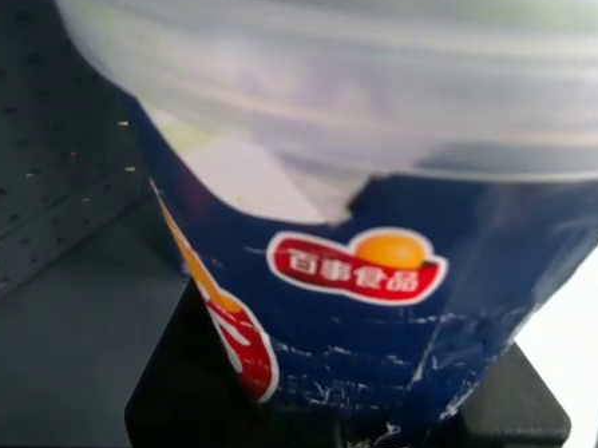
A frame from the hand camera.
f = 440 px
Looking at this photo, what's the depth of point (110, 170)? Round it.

about 35 cm

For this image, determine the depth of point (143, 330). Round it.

about 32 cm

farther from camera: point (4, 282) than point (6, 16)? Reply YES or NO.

YES

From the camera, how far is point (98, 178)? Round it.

about 34 cm

